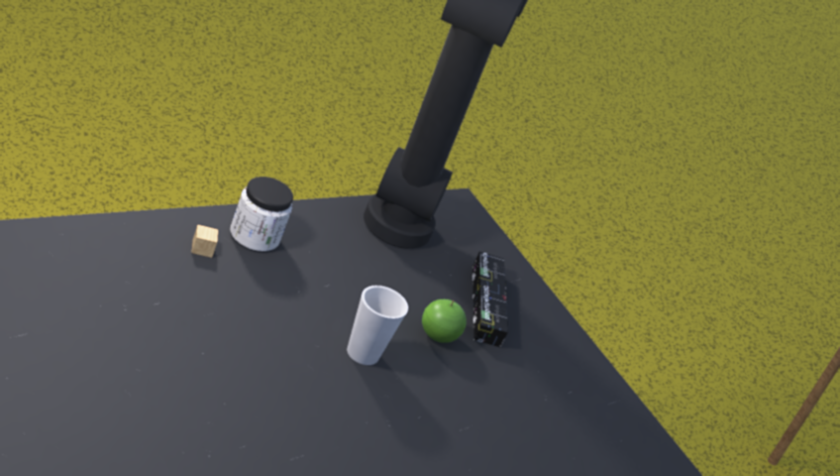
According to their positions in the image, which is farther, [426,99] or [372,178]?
[372,178]

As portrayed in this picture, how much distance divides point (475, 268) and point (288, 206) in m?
0.37

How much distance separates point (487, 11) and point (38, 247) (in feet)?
2.53

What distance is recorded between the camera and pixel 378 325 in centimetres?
251.4

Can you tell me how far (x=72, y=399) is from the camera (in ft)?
7.53

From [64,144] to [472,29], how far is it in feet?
6.99

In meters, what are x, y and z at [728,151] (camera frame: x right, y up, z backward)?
(1.051, 0.295, -5.655)

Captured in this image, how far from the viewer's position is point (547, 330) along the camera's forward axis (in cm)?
280.6

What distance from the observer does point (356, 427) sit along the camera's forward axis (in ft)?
8.03

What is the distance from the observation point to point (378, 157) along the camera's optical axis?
4.87 metres

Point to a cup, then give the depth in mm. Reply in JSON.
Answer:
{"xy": [375, 323], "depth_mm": 2513}

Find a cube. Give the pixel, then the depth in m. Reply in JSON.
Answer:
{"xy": [204, 241], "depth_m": 2.631}

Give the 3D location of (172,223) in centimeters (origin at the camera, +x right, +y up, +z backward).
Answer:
(-40.0, 2.3, -268.7)

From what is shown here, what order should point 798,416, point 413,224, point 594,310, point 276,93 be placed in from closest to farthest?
1. point 413,224
2. point 798,416
3. point 594,310
4. point 276,93

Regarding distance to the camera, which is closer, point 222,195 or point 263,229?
point 263,229

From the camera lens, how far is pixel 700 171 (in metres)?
5.47

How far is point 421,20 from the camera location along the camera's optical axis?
5647 millimetres

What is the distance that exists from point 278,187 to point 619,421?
2.191 ft

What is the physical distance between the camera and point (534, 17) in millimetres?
5963
